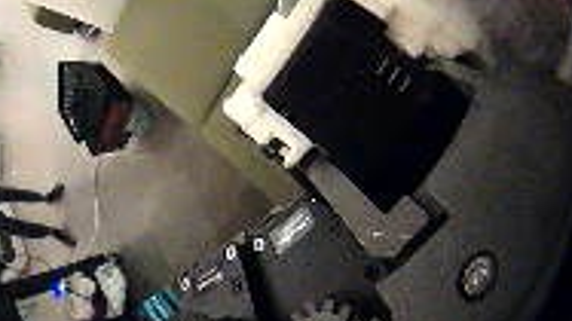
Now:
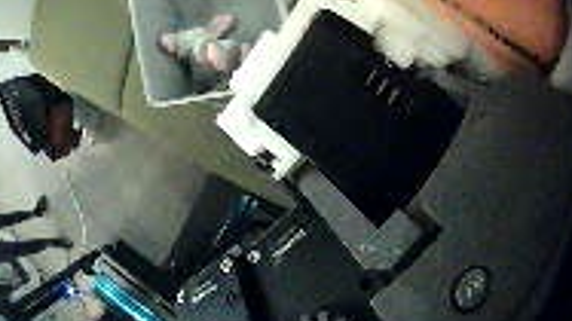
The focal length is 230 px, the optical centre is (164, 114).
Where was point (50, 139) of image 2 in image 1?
[99, 133]
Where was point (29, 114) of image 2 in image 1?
[88, 103]
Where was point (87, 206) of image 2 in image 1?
[108, 208]
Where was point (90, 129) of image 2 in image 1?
[140, 134]
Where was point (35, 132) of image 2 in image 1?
[86, 122]
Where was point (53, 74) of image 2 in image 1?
[125, 71]
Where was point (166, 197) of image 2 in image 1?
[198, 224]
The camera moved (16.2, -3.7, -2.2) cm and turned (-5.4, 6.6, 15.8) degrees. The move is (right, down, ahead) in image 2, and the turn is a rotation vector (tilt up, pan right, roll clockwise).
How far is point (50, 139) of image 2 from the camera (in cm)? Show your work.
Match in image 1: (99, 133)
Lens distortion: too large to triangulate
Depth ≈ 110.8 cm
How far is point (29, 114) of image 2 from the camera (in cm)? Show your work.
Match in image 1: (88, 103)
Lens distortion: too large to triangulate
Depth ≈ 100.3 cm
